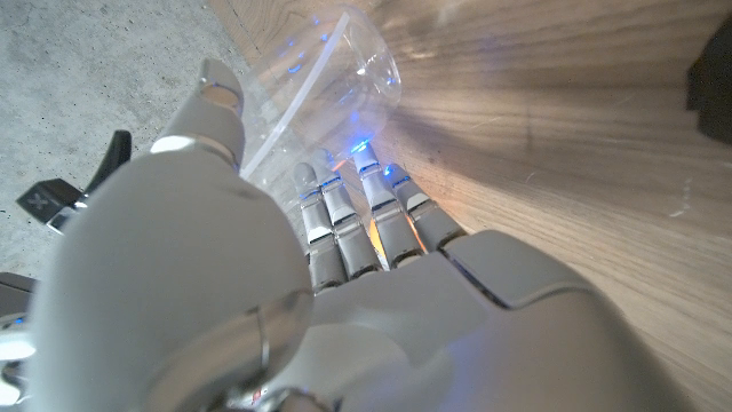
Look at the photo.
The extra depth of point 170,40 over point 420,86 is 44 cm.
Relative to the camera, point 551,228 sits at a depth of 16 cm.
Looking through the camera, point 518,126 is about 13 cm away.
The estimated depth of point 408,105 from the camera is 20 cm.
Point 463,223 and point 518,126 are 13 cm apart.
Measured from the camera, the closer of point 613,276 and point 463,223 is point 613,276.
